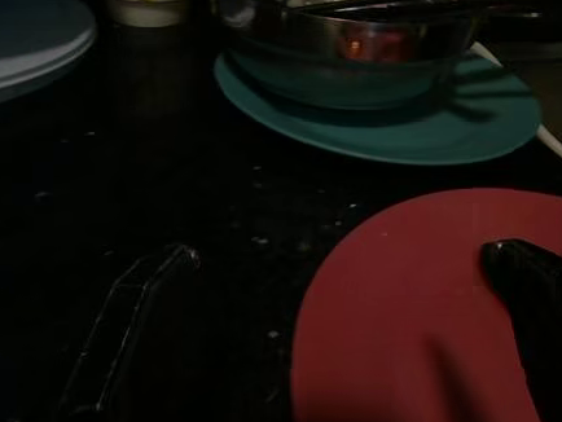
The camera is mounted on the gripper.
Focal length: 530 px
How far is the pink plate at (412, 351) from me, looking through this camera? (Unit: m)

The camera is 0.197 m from the pink plate at (412, 351).

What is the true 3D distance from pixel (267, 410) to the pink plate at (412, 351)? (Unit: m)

roughly 0.058 m

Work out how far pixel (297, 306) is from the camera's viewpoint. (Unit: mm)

215 mm.

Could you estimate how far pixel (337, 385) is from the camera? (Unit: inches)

6.8 in, roughly.

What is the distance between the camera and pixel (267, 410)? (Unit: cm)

17.9 cm from the camera.

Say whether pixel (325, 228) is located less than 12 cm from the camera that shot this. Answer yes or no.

no

